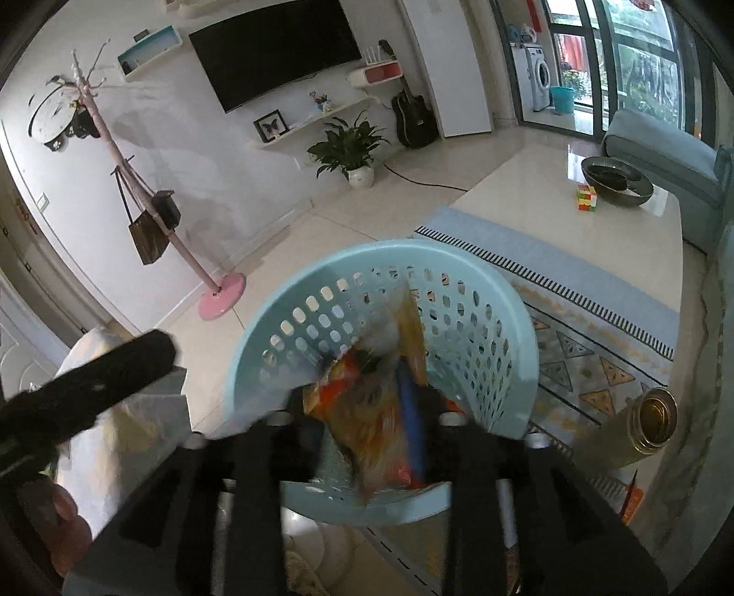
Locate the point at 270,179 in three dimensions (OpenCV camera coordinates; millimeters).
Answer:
(-628, -784, 1667)

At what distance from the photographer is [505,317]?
205 mm

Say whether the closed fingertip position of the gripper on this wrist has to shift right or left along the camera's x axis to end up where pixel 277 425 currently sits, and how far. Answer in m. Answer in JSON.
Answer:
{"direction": "left", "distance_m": 0.028}

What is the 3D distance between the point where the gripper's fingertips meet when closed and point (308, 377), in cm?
21.7

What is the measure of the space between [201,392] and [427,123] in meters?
2.55

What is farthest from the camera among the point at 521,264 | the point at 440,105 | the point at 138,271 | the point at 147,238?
the point at 440,105

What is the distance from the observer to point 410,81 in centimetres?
189.0

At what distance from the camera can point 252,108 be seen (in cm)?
135.3

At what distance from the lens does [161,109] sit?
3.287 feet

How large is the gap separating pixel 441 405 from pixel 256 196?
187.7cm

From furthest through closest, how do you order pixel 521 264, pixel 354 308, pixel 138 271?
pixel 138 271
pixel 521 264
pixel 354 308

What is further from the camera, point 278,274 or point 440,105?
point 440,105

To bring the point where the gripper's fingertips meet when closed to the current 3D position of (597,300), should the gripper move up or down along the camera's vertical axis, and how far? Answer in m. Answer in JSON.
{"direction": "up", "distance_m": 0.033}

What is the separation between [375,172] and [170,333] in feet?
6.16

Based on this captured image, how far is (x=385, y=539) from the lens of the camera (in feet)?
0.97

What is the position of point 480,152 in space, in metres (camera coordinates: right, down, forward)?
(0.867, -1.109, 1.818)

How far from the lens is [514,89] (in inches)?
73.21

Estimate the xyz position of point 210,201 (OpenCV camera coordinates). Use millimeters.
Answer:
(-962, -599, 1485)

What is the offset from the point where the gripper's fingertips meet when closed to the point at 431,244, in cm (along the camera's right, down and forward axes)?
(6.4, -9.0, 14.4)

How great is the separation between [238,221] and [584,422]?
75.48 inches

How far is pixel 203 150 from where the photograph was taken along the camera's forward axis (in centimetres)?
130.7

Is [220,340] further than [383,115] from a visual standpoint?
No

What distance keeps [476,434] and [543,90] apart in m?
3.88

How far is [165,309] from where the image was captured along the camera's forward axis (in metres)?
1.55

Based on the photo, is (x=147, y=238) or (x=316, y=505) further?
(x=147, y=238)

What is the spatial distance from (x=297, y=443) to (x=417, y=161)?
221.1cm

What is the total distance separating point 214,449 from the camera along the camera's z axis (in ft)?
0.22
